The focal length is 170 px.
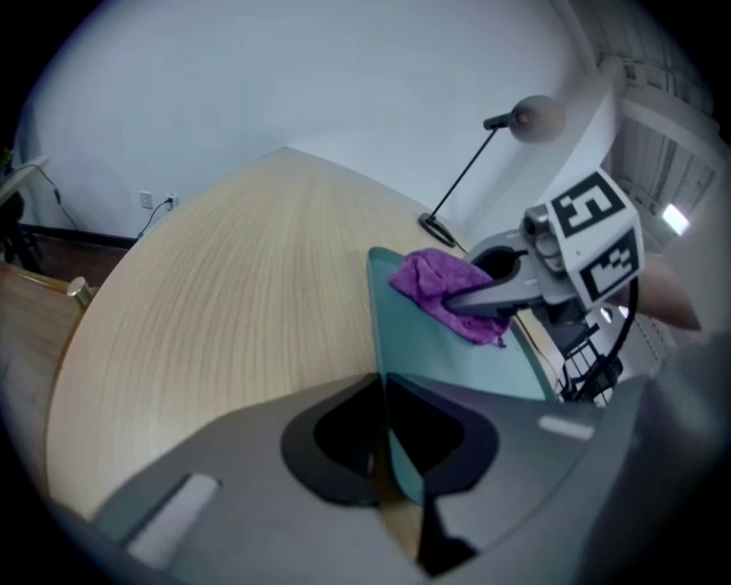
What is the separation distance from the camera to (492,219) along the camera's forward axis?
88.8 cm

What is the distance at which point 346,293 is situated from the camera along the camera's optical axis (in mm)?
153

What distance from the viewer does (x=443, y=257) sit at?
0.522 ft

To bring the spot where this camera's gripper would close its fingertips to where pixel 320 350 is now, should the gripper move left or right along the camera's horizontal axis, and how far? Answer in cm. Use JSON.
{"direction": "left", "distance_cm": 4.1}

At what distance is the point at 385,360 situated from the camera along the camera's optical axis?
131 mm

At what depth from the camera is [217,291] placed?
9.0cm

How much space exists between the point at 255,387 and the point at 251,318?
43 mm

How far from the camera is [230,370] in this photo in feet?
0.227

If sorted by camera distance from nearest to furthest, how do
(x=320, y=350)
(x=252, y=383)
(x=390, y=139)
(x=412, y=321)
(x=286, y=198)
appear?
(x=252, y=383) → (x=320, y=350) → (x=412, y=321) → (x=286, y=198) → (x=390, y=139)

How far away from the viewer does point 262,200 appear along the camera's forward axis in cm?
18.4

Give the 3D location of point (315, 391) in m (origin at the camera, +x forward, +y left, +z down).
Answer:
(0.086, 0.030, 0.055)

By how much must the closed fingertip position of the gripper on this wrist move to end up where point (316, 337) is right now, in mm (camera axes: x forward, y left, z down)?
(8, 45, -21)

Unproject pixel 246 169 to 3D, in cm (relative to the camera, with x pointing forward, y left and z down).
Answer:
(22.6, 21.7, -21.7)

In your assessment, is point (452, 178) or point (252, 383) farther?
point (452, 178)

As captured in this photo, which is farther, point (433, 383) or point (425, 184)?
point (425, 184)

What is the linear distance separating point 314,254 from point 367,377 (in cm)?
12.3

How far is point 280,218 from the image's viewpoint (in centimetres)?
17.6

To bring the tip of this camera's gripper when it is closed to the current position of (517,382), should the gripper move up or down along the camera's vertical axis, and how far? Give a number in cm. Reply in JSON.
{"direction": "down", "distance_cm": 6.1}

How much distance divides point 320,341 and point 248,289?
6.2cm

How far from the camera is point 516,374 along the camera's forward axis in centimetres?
17.3

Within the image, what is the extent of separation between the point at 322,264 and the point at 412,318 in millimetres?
101

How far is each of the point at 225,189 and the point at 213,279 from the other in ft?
0.533

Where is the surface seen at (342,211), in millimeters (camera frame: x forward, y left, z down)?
(268, 46, -134)

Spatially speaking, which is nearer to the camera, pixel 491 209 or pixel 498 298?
pixel 498 298

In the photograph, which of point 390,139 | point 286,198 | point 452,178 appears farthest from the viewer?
point 452,178

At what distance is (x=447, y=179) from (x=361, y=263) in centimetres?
87.0

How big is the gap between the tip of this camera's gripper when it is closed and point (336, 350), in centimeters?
3.6
